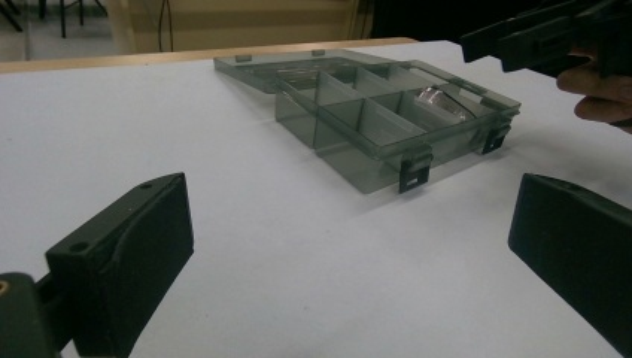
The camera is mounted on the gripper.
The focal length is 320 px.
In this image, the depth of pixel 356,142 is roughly 21.2 cm.
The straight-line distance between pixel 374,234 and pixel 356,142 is 6.1 cm.
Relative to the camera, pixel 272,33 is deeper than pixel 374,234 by 143.9 cm.
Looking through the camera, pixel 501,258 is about 19.5 cm away.
